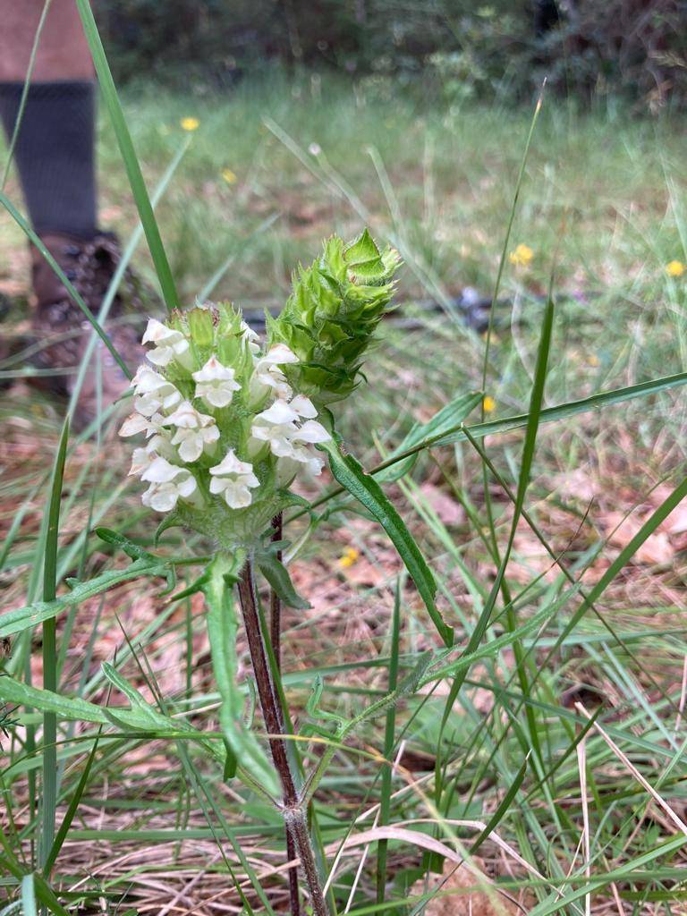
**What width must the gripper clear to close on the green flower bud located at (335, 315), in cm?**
approx. 1.4 centimetres

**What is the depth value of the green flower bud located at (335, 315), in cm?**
approx. 16.5 centimetres

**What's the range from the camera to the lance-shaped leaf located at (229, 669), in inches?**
approx. 5.4 inches

